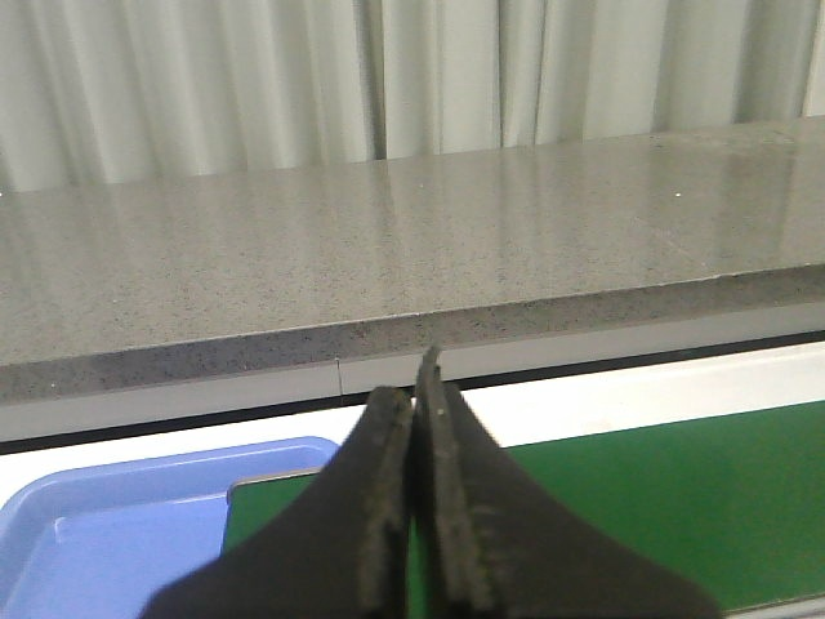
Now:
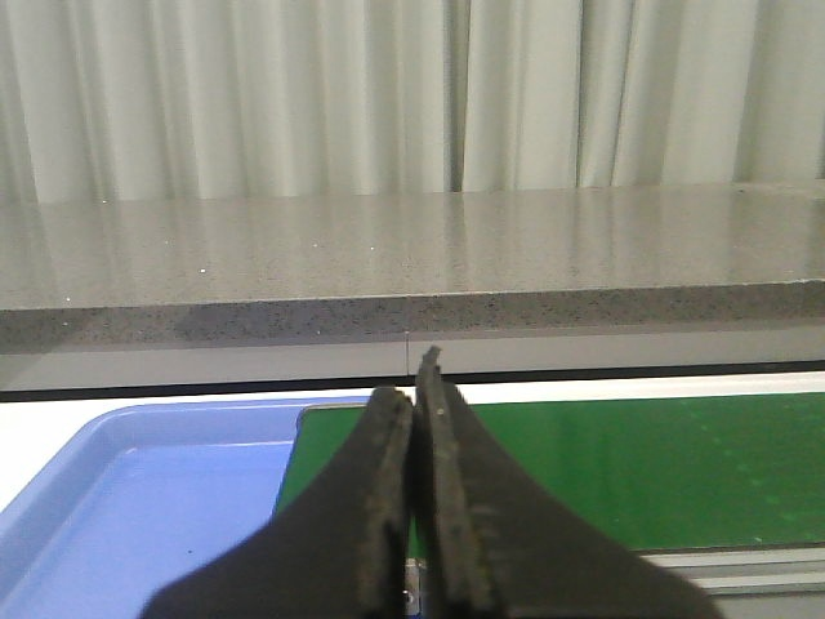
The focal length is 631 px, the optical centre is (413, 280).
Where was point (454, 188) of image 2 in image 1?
[378, 155]
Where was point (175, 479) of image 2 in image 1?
[109, 552]
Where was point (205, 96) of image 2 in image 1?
[98, 72]
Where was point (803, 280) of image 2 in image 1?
[715, 276]
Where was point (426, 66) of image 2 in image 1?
[337, 28]
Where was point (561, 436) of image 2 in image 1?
hidden
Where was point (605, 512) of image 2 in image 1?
hidden
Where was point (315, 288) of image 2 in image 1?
[237, 318]
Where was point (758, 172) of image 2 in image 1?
[676, 116]
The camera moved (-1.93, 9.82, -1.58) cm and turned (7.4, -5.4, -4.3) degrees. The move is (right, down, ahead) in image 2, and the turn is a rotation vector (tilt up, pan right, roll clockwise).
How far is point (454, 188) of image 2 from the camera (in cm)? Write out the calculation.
Match in image 1: (378, 155)
Lens distortion: small
Corrected for the turn = (378, 155) rotated by (-7.4, 5.4, 4.3) degrees = (444, 238)
Parallax in y = 238 - 188 = 50 px
Pixels from centre = 238 - 280 = -42 px
Depth = (focal length * move down - pixels from centre * move ahead) / parallax = (631 * 9.82 - (-42) * (-1.58)) / 50 = (6196.42 - 66.36) / 50 = 6130.06 / 50 = 122.6 cm
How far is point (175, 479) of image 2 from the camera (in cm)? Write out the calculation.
Match in image 1: (109, 552)
Lens distortion: small
Corrected for the turn = (109, 552) rotated by (-7.4, 5.4, 4.3) degrees = (140, 618)
Parallax in y = 618 - 479 = 139 px
Pixels from centre = 618 - 280 = 338 px
Depth = (focal length * move down - pixels from centre * move ahead) / parallax = (631 * 9.82 - 338 * (-1.58)) / 139 = (6196.42 - (-534.04)) / 139 = 6730.46 / 139 = 48.4 cm
